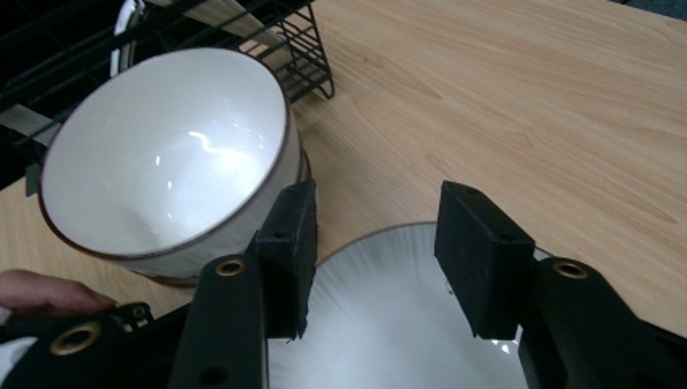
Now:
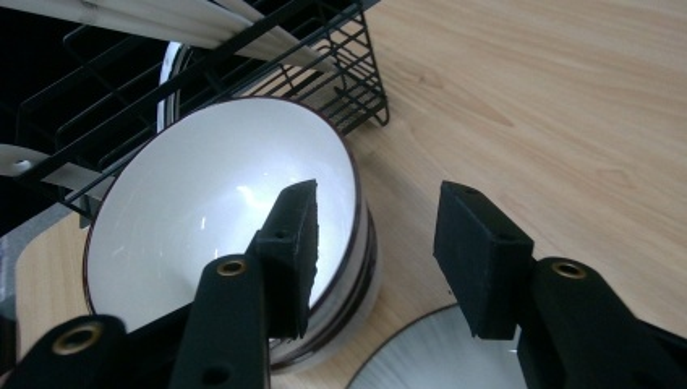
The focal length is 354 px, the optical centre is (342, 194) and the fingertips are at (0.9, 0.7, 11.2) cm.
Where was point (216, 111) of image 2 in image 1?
[169, 60]
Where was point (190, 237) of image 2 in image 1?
[143, 179]
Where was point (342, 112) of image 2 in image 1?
[287, 82]
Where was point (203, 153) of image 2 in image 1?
[157, 100]
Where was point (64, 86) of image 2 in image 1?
[10, 40]
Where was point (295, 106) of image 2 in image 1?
[245, 57]
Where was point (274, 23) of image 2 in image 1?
out of view
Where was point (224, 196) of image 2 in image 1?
[177, 143]
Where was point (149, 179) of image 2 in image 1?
[102, 120]
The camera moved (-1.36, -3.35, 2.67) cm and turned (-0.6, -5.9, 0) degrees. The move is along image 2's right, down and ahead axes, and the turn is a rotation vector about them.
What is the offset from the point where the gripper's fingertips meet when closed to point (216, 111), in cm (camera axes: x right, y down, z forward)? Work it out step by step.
In image 1: (169, 60)
Lens distortion: small
With the camera's turn undone = (169, 60) rotated by (0.6, 5.9, 0) degrees = (212, 62)
Disparity in y = 62 − 111 = -49 px
Pixels from centre = 62 − 194 = -132 px
Depth = (focal length × move down − pixels from centre × move ahead) ÷ disparity = (354 × (-3.35) − (-132) × 2.67) ÷ (-49) = (-1185.9 − (-352.44)) ÷ (-49) = -833.46 ÷ (-49) = 17.0 cm
Right of the camera = (x − centre x) × depth ÷ focal length = (216 − 342) × 17.0 ÷ 354 = -6.1 cm
Down from the camera = (y − centre y) × depth ÷ focal length = (111 − 194) × 17.0 ÷ 354 = -4.0 cm
From the fingertips = (right, down, depth) − fingertips = (-6.1, -4.0, 17.0) − (0.9, 0.7, 11.2) = (-7.0, -4.7, 5.8) cm
Would closing now pinch that exact spot? no
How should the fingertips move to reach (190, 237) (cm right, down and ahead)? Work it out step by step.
In image 1: (143, 179)
Lens distortion: small
With the camera's turn undone = (143, 179) rotated by (0.6, 5.9, 0) degrees = (188, 176)
Disparity in y = 176 − 237 = -61 px
Pixels from centre = 176 − 194 = -18 px
Depth = (focal length × move down − pixels from centre × move ahead) ÷ disparity = (354 × (-3.35) − (-18) × 2.67) ÷ (-61) = (-1185.9 − (-48.06)) ÷ (-61) = -1137.84 ÷ (-61) = 18.7 cm
Right of the camera = (x − centre x) × depth ÷ focal length = (190 − 342) × 18.7 ÷ 354 = -8.0 cm
Down from the camera = (y − centre y) × depth ÷ focal length = (237 − 194) × 18.7 ÷ 354 = 2.3 cm
From the fingertips = (right, down, depth) − fingertips = (-8.0, 2.3, 18.7) − (0.9, 0.7, 11.2) = (-8.9, 1.6, 7.5) cm
Would closing now pinch that exact spot? no
